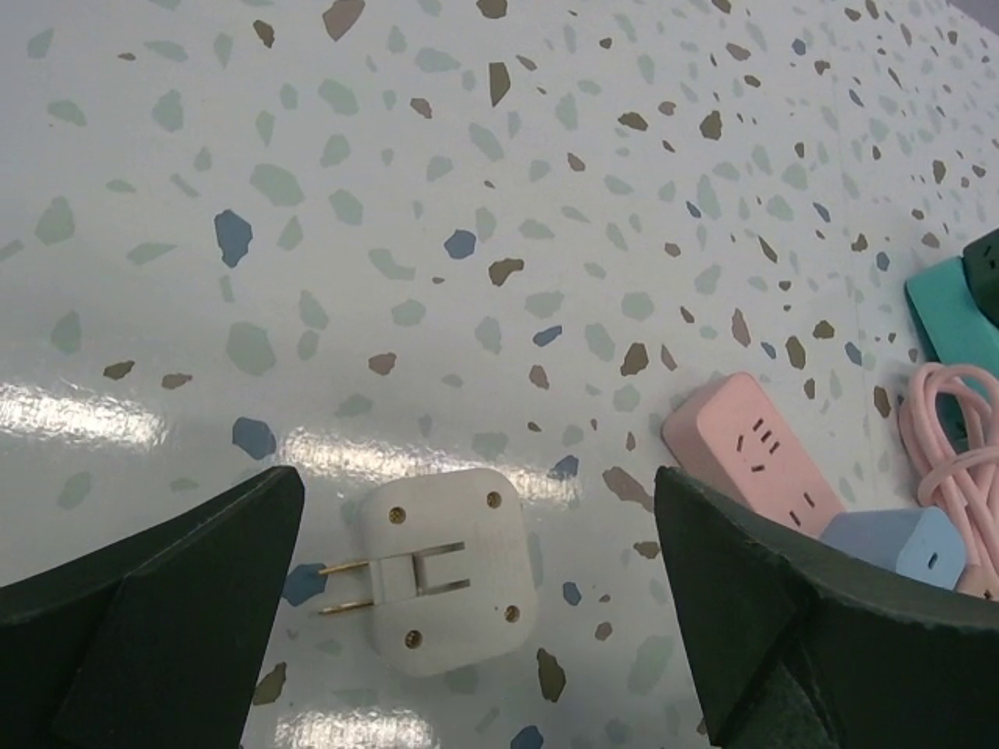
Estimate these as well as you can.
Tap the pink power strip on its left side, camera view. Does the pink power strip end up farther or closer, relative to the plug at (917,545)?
Closer
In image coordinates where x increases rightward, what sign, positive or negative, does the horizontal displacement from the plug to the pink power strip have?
Negative
